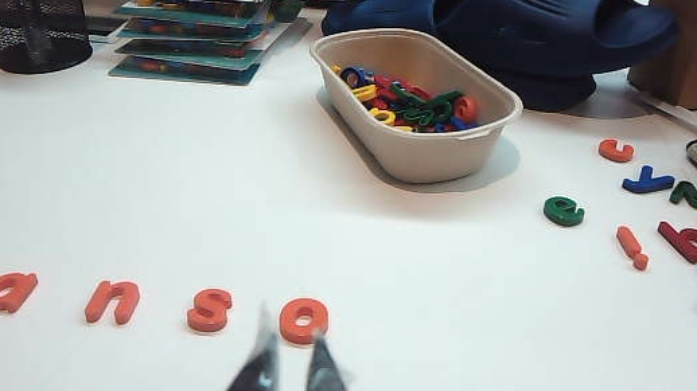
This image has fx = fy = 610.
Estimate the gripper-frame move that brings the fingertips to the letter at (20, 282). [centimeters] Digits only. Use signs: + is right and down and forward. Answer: [-16.4, 16.0, 15.9]
